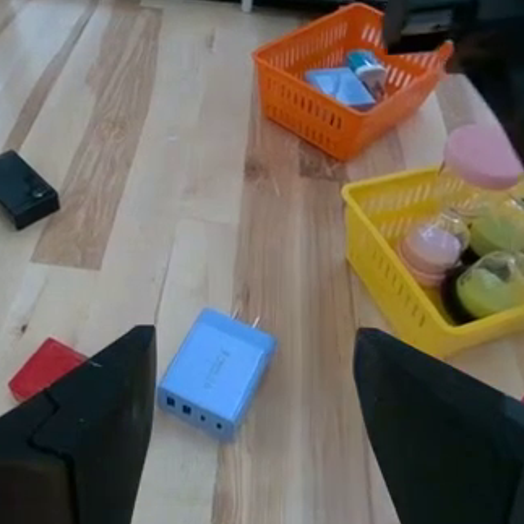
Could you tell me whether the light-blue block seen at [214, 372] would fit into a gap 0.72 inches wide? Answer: nope
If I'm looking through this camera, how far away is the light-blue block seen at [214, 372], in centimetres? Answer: 27.0 centimetres
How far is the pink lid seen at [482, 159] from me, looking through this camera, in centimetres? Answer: 27.5 centimetres
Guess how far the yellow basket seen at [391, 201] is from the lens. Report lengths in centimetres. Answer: 34.6 centimetres
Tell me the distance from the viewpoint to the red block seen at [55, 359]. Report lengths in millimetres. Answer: 281 millimetres
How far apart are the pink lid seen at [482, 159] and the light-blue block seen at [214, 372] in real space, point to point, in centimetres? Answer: 17.9 centimetres
